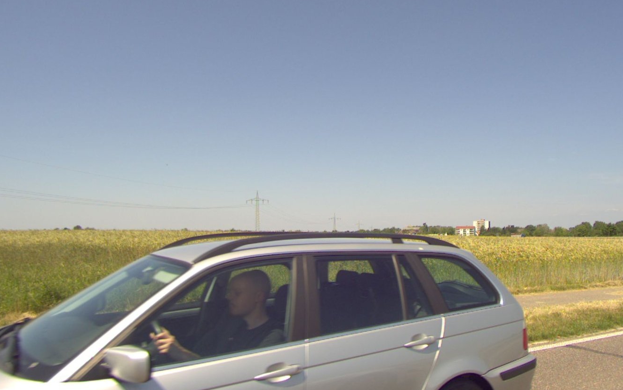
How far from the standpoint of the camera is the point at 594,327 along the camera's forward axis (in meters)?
3.42

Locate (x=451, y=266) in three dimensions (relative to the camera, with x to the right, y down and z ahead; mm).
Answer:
(1057, 502, 3345)

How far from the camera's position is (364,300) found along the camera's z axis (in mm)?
4203

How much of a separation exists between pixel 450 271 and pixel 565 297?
0.86 metres

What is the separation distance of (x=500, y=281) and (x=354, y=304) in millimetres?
1467

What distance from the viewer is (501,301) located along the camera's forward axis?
2913 mm

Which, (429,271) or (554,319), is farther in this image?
(554,319)

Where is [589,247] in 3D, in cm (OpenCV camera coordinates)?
(1187, 211, 1912)

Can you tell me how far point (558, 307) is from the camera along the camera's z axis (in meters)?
3.20

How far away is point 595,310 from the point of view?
139 inches

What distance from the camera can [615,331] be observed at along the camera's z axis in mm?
3680

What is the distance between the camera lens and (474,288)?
3.31 meters

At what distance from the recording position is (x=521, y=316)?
303cm

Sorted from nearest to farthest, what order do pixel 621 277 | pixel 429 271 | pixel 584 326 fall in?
pixel 429 271
pixel 584 326
pixel 621 277

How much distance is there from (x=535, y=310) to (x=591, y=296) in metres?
0.88

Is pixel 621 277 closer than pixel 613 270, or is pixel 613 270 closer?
pixel 621 277

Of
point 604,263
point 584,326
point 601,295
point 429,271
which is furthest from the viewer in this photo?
point 604,263

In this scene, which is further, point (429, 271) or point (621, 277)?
point (621, 277)

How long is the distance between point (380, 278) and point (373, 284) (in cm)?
10

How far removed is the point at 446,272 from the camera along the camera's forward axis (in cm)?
332

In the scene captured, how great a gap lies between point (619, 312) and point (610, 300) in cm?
13

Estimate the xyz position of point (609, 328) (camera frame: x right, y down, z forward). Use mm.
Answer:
(2359, 997, 3509)

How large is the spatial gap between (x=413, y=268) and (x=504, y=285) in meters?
0.64
